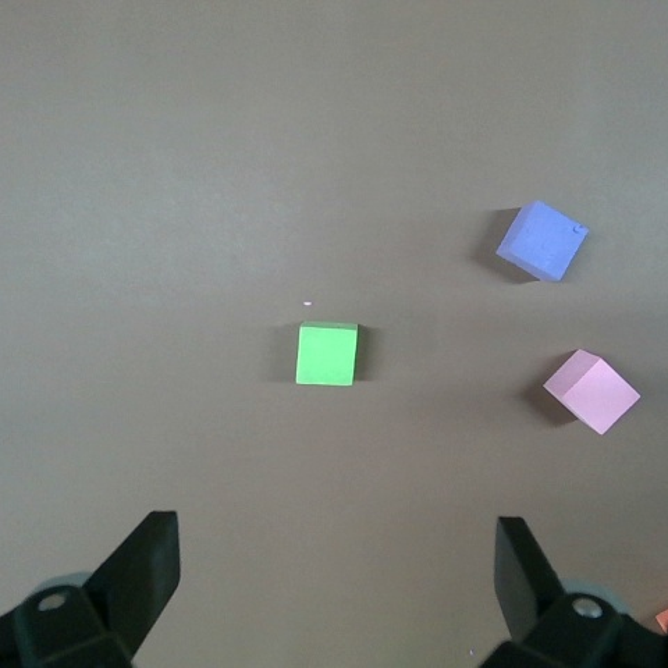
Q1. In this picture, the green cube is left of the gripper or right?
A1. left

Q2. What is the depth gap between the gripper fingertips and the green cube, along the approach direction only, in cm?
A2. 40.0

